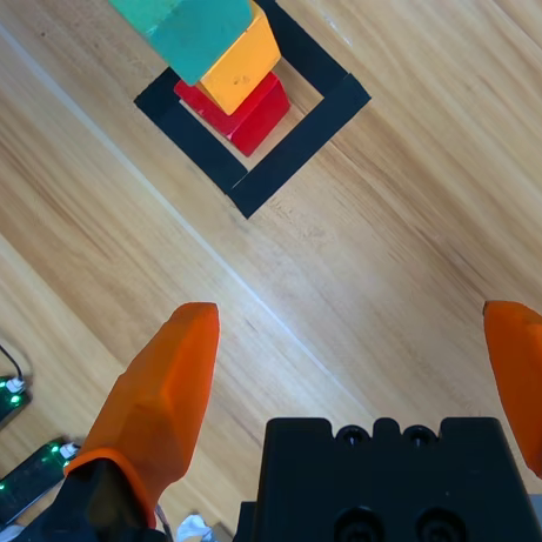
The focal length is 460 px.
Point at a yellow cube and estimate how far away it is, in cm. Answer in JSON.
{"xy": [252, 58], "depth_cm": 20.9}
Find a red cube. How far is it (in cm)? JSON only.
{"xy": [246, 128], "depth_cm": 24.6}
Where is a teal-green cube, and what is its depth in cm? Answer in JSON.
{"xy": [191, 32], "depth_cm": 17.8}
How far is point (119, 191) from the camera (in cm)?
28.3
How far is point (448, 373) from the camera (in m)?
0.272
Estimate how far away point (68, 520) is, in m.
0.073
